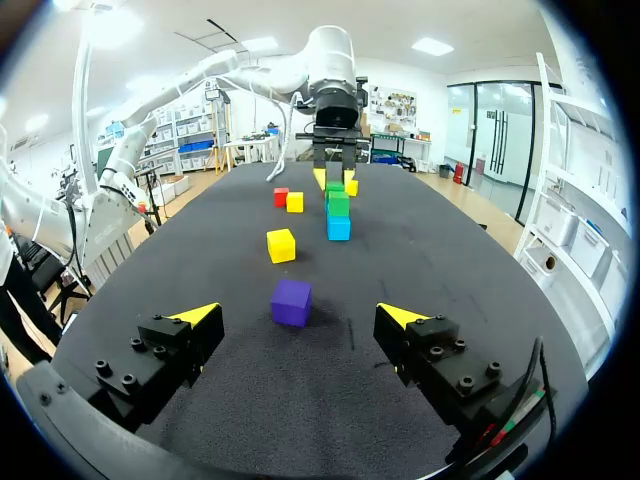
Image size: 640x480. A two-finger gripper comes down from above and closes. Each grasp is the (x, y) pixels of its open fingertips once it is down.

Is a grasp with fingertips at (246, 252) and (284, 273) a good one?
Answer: No

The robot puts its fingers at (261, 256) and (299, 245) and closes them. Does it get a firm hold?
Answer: Yes

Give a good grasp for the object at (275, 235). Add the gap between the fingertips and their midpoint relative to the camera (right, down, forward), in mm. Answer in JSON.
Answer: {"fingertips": [[261, 254], [300, 248]], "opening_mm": 51, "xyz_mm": [-32, 25, 273]}

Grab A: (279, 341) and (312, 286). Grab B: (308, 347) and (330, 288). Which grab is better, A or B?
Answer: A

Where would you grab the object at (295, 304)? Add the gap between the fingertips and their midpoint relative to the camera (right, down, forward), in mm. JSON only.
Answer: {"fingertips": [[267, 304], [320, 314]], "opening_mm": 52, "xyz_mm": [-12, 72, 188]}

